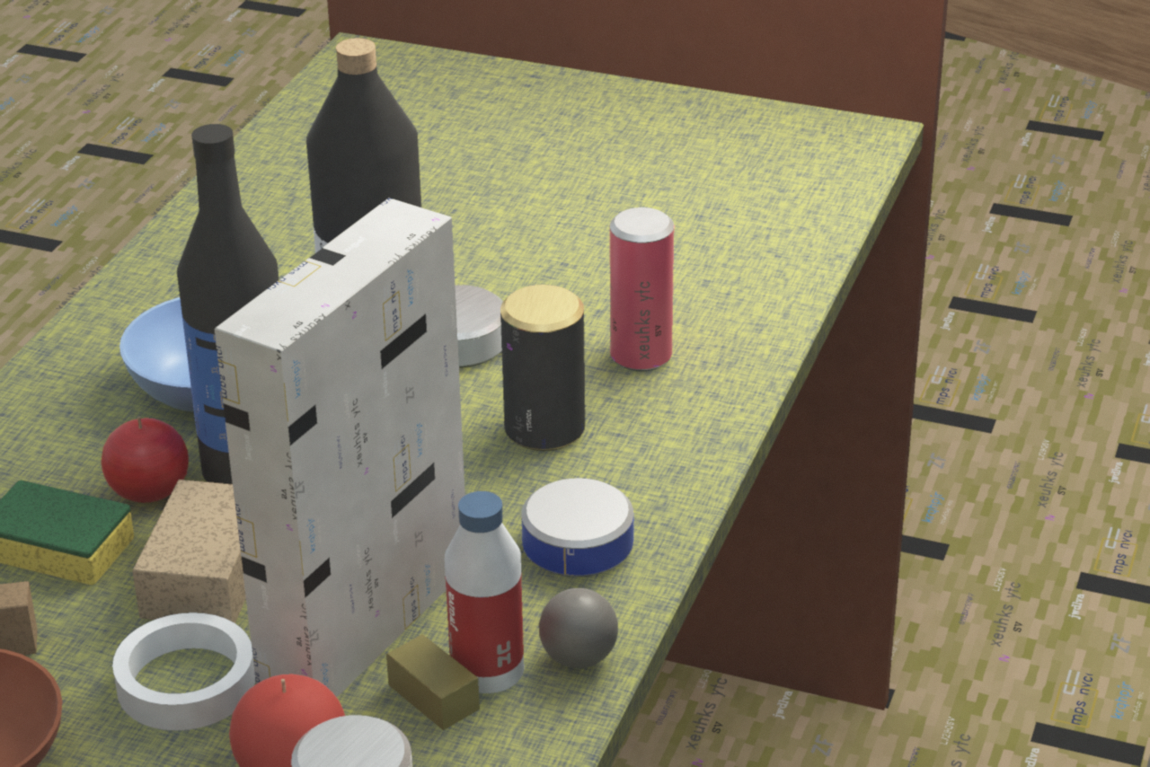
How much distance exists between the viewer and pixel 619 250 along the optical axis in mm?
1926

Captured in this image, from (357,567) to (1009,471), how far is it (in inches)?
67.62

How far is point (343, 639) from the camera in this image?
163.9 cm

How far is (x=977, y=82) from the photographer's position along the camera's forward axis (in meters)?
4.122

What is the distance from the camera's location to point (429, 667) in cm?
163.4

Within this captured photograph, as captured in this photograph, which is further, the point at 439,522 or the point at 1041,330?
the point at 1041,330

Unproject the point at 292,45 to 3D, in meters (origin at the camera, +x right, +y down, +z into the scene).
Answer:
(-0.514, -0.615, 4.272)

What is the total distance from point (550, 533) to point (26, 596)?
38.2cm

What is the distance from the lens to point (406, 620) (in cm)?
171.0

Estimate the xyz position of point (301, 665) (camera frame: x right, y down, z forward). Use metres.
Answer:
(-0.188, 0.194, 1.617)

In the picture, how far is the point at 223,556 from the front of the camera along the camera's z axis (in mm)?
1714

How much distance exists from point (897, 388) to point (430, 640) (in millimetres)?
999

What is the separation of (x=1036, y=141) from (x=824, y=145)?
171.9 cm

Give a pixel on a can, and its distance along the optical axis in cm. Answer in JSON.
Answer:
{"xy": [641, 288], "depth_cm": 193.8}

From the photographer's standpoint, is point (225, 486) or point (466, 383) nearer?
point (225, 486)

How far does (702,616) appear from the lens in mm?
2808

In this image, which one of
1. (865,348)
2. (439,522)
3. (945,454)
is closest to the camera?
(439,522)

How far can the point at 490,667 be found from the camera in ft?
5.393
